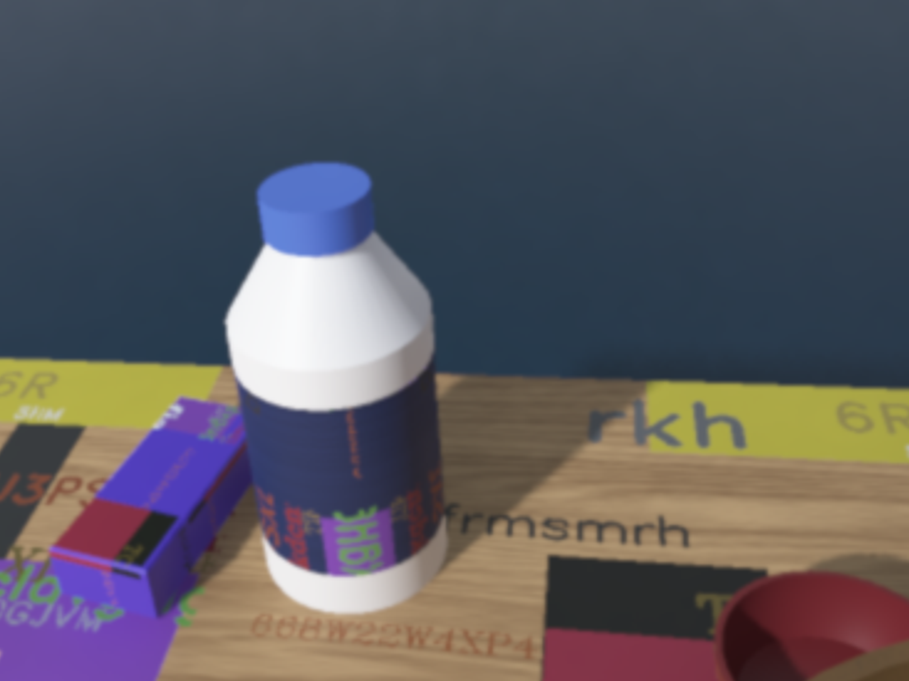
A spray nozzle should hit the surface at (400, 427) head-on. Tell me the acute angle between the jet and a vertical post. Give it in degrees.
90 degrees.
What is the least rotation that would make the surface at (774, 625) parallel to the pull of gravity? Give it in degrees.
22 degrees.
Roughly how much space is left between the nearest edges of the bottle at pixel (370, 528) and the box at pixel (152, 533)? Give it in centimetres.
1.7 centimeters.
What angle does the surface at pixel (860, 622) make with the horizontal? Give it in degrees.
71 degrees.
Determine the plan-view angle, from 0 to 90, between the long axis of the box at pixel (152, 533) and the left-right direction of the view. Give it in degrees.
72 degrees.
